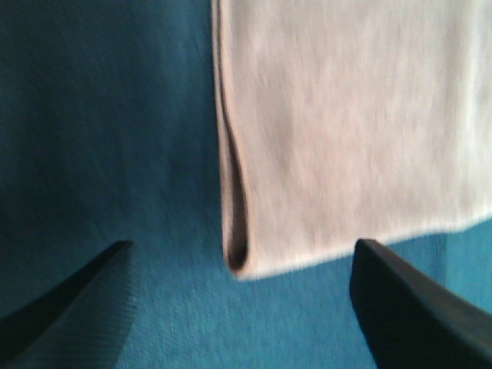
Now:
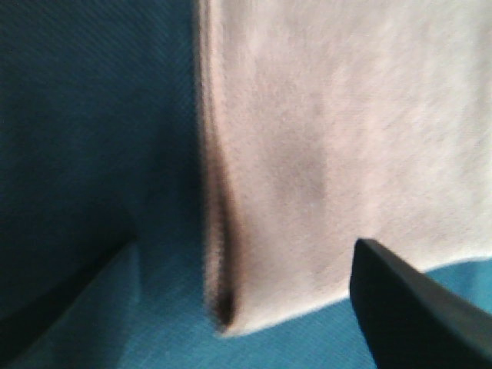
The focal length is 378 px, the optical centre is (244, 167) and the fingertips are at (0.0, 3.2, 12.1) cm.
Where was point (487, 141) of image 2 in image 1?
[454, 129]
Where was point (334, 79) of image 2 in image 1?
[322, 74]
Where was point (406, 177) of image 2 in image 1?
[383, 160]
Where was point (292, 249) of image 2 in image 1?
[290, 214]
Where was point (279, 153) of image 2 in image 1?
[277, 137]
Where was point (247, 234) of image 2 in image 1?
[254, 201]
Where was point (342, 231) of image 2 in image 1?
[329, 201]
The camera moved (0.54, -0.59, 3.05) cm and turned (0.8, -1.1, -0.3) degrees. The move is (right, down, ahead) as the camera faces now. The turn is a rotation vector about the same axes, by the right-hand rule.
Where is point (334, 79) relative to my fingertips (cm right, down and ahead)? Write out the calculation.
In image 1: (322, 74)
Lens distortion: small
Corrected for the turn = (322, 74) rotated by (-0.8, 1.1, 0.3) degrees = (330, 80)
Shift in x = 330 − 334 = -4 px, too small to triangulate
Estimated depth ≈ 14.5 cm
Right of the camera = (x − centre x) × depth ÷ focal length = (334 − 244) × 14.5 ÷ 378 = 3.5 cm
Down from the camera = (y − centre y) × depth ÷ focal length = (79 − 167) × 14.5 ÷ 378 = -3.4 cm
Offset = (right, down, depth) − fingertips = (3.5, -3.4, 14.5) − (0.0, 3.2, 12.1) = (3.5, -6.6, 2.4) cm
Would the fingertips close on that exact spot? no
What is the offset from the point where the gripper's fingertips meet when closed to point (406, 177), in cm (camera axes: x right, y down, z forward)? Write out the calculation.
In image 1: (383, 160)
Lens distortion: small
Corrected for the turn = (383, 160) rotated by (-0.8, 1.1, 0.3) degrees = (391, 166)
Shift in x = 391 − 406 = -15 px
Pixels from centre = 391 − 244 = 147 px
Depth = (focal length × move right − pixels from centre × move ahead) ÷ shift = (378 × 0.54 − 147 × 3.05) ÷ (-15) = (204.12 − 448.35) ÷ (-15) = -244.23 ÷ (-15) = 16.3 cm
Right of the camera = (x − centre x) × depth ÷ focal length = (406 − 244) × 16.3 ÷ 378 = 7.0 cm
Down from the camera = (y − centre y) × depth ÷ focal length = (177 − 167) × 16.3 ÷ 378 = 0.4 cm
Offset = (right, down, depth) − fingertips = (7.0, 0.4, 16.3) − (0.0, 3.2, 12.1) = (7.0, -2.8, 4.2) cm
Would the fingertips close on that exact spot? no
